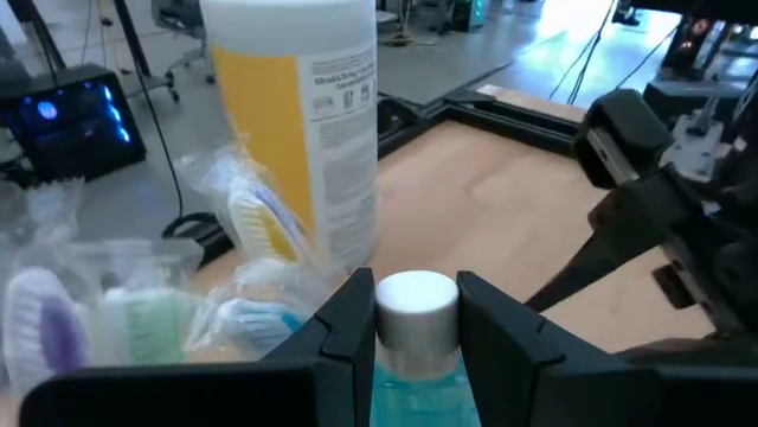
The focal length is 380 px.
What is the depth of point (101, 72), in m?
1.842
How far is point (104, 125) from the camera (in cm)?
192.0
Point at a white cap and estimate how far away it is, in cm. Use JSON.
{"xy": [417, 294], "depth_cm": 9.4}
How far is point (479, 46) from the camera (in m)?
3.941
